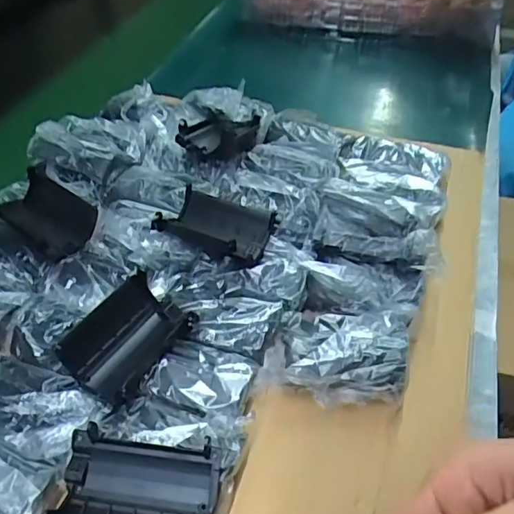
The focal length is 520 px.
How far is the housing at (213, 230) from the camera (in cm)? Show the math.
Opposite edges: (156, 212), (265, 248)
Actual size ≈ 7.7 cm
Apparent size = sqrt((265 - 156)^2 + (248 - 212)^2) = 115 px
Distance = focal length * actual size / apparent size = 520 * 7.7 / 115 = 34.8 cm
